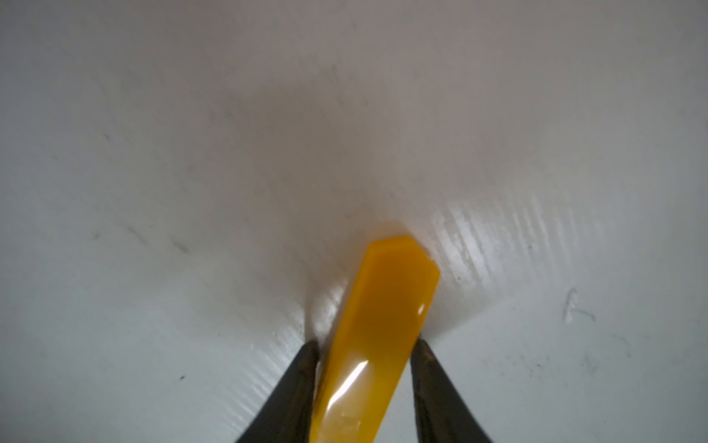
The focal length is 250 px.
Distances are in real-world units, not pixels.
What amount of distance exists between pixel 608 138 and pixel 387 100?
6.6 cm

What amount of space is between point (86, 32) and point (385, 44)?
0.248 ft

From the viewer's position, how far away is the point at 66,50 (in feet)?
0.21

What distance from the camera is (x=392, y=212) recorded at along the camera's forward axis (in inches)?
3.14

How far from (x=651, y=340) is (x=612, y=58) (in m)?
0.10

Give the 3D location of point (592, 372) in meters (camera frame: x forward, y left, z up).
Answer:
(0.103, -0.097, -0.060)

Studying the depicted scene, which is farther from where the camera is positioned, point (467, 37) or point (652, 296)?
point (652, 296)

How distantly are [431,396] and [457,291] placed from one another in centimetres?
3.3

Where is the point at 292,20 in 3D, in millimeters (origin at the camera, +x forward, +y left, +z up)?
(63, 17, 46)

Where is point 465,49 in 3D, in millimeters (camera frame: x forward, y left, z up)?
(65, -28, 41)

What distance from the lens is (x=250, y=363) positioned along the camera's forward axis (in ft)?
0.32

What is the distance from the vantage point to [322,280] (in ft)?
0.29

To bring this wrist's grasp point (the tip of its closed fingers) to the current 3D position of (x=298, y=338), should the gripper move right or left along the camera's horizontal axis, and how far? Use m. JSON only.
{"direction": "left", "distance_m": 0.024}

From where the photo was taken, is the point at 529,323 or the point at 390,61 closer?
the point at 390,61

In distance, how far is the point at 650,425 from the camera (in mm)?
115

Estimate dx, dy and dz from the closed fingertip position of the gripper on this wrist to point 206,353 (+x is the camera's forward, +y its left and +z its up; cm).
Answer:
(0.1, 6.0, 0.1)

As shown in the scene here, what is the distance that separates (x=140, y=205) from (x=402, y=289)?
8.5 cm

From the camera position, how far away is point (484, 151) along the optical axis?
0.07 meters

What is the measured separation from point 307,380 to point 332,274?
32mm

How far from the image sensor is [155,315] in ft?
0.29

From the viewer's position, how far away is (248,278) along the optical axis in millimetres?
86

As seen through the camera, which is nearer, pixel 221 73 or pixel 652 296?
pixel 221 73

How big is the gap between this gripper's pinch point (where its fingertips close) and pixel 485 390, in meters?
0.06

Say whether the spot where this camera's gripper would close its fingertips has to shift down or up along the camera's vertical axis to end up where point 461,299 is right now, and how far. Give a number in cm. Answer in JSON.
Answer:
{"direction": "up", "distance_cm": 2.3}

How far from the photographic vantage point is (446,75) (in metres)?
0.07
